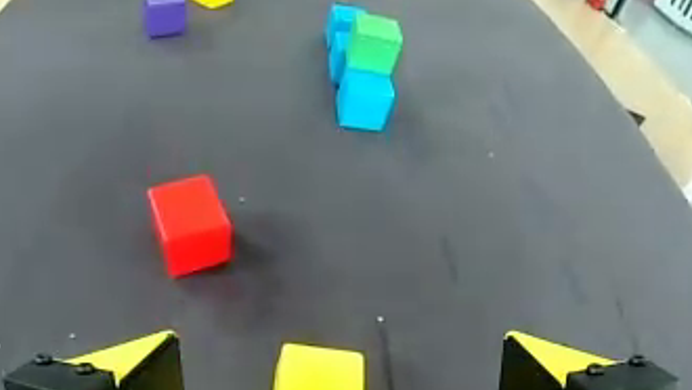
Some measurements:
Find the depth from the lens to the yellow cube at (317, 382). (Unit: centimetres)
Approximately 14.2 cm.
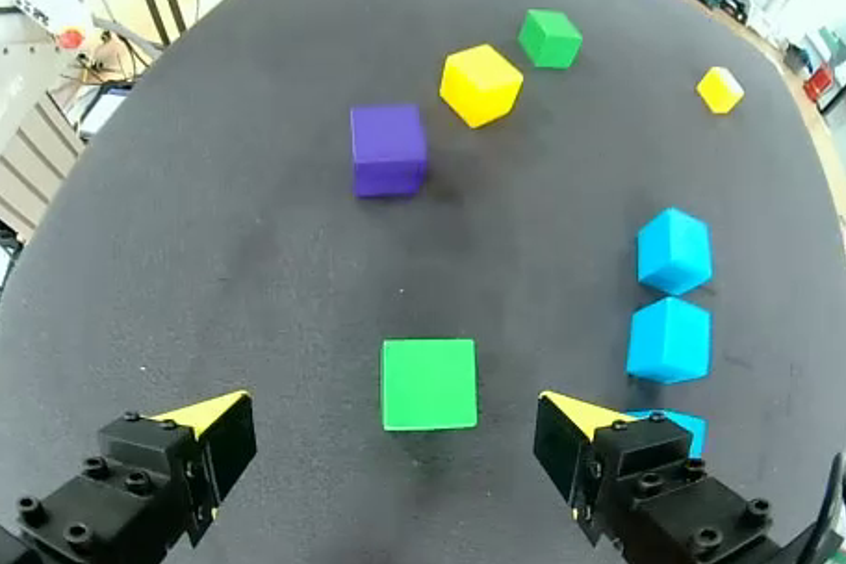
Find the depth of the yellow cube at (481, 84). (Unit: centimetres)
Approximately 17.7 cm.
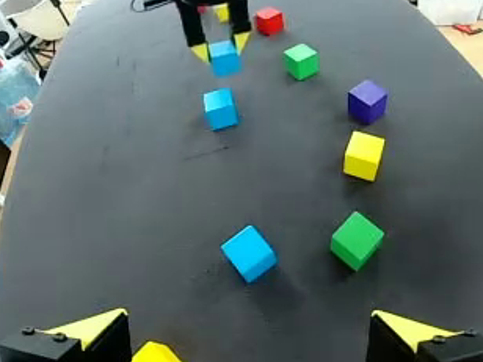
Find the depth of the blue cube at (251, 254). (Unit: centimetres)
Approximately 25.4 cm.
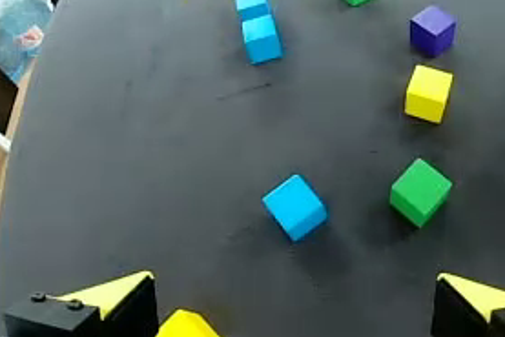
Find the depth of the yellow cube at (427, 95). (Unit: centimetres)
Approximately 27.7 cm.
